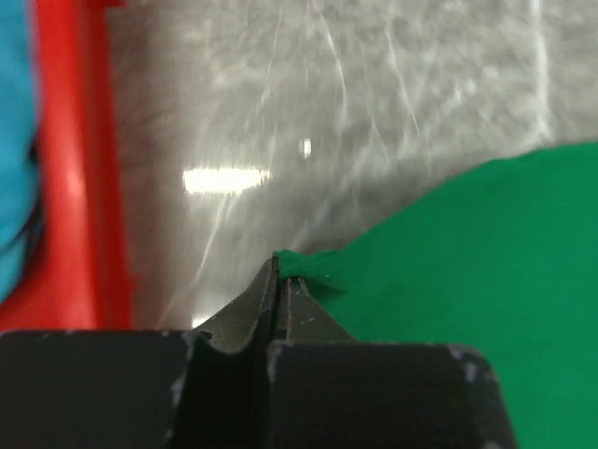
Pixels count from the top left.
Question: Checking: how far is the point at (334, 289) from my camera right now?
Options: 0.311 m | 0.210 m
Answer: 0.210 m

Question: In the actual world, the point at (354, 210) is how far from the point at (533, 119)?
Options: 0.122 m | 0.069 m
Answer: 0.122 m

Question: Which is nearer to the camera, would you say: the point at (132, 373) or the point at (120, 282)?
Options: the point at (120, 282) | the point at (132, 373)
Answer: the point at (132, 373)

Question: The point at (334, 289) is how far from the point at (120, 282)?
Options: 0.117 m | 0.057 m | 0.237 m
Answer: 0.117 m

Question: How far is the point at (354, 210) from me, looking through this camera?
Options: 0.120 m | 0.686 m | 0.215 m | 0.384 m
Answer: 0.215 m

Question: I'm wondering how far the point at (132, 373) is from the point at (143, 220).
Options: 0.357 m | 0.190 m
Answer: 0.190 m

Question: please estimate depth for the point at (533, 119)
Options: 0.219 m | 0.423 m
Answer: 0.219 m

